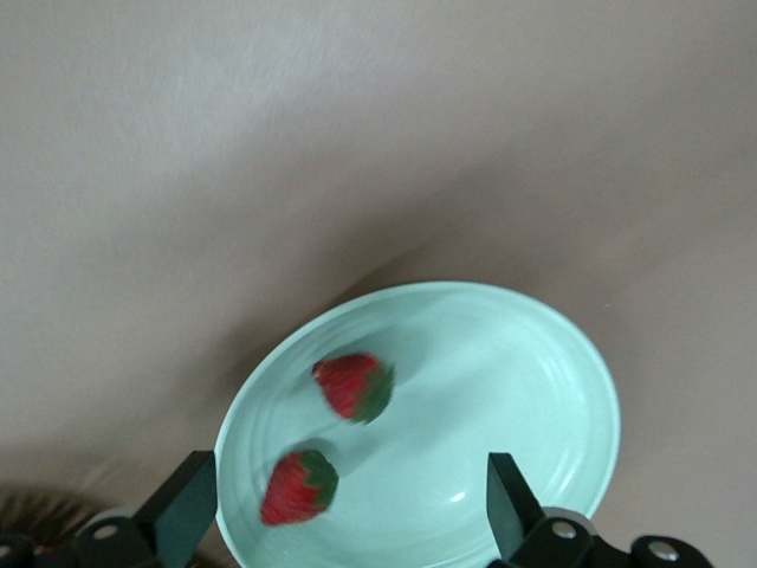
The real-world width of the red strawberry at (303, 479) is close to 3cm.
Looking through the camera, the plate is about 23cm away.
